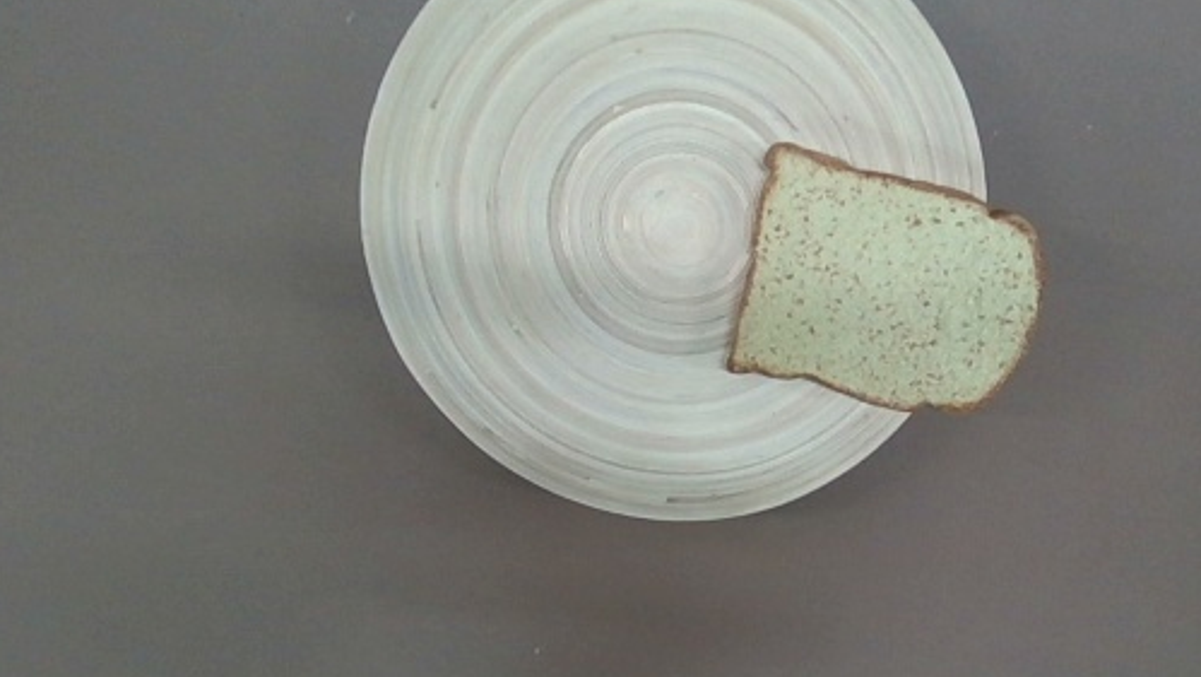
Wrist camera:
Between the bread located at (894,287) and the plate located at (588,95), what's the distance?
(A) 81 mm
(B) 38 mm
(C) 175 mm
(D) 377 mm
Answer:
C
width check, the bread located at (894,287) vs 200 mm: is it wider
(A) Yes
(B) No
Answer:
B
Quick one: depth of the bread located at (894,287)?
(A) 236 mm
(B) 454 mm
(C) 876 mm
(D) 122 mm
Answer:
B
